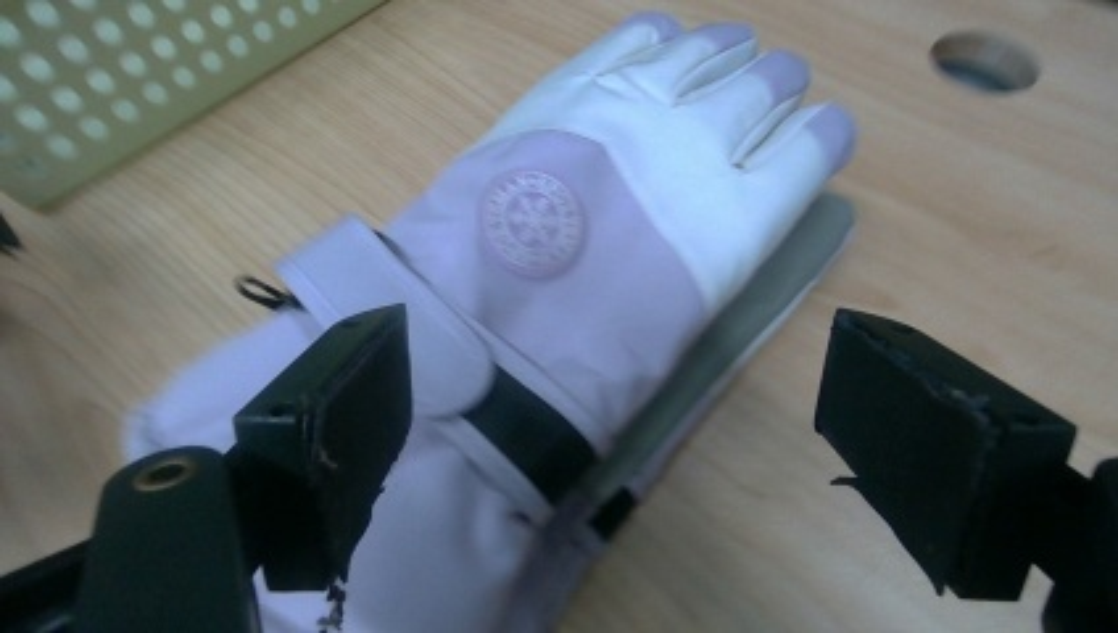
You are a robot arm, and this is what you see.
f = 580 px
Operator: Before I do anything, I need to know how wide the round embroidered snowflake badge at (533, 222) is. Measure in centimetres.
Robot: 2.8 centimetres
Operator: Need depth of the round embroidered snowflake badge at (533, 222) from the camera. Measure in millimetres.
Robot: 155 millimetres
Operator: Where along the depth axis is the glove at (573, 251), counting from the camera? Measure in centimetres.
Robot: 15.8 centimetres
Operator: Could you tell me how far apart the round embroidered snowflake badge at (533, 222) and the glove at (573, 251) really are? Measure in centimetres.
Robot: 1.3 centimetres
